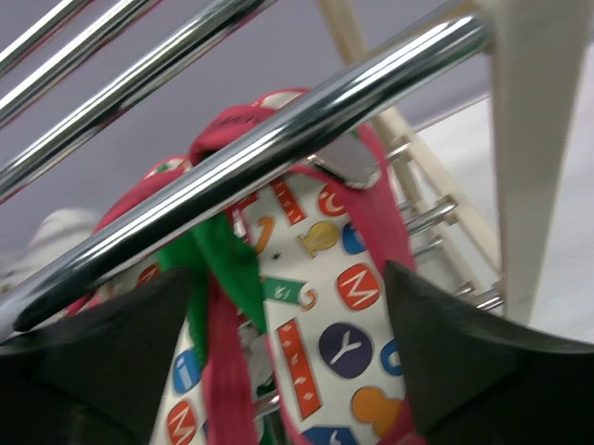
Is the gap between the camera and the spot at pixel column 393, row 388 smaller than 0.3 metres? Yes
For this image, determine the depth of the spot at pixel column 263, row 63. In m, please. 0.374 metres
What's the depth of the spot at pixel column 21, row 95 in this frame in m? 0.160 metres
